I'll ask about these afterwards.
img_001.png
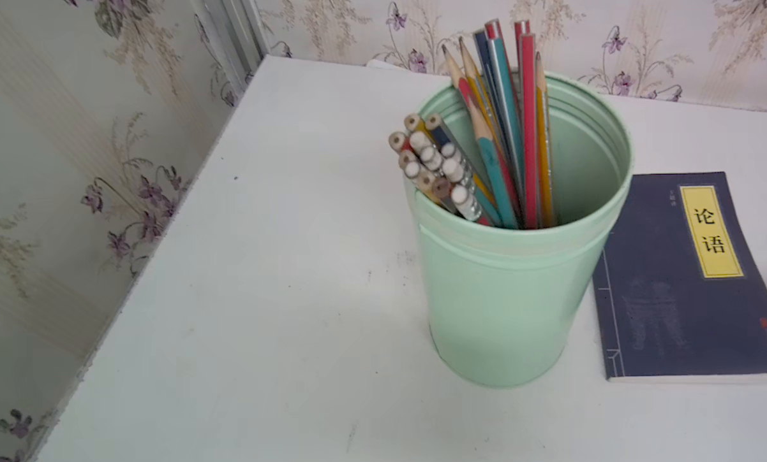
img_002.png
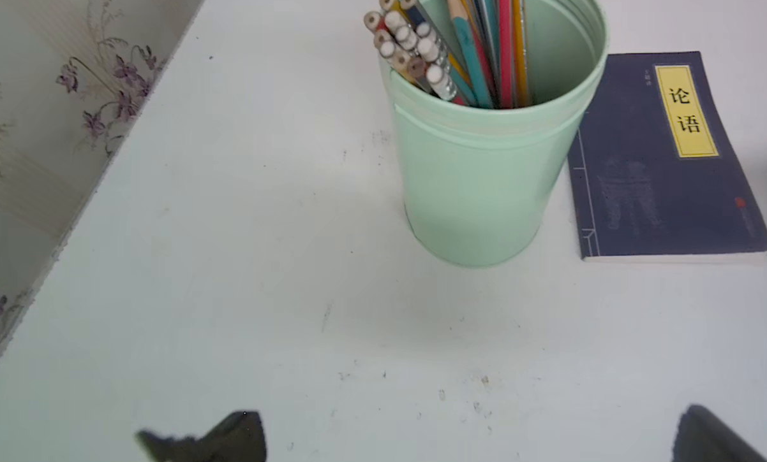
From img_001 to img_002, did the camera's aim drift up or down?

down

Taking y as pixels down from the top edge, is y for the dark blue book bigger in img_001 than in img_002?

yes

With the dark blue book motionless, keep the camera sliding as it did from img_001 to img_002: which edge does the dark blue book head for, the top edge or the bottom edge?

the top edge

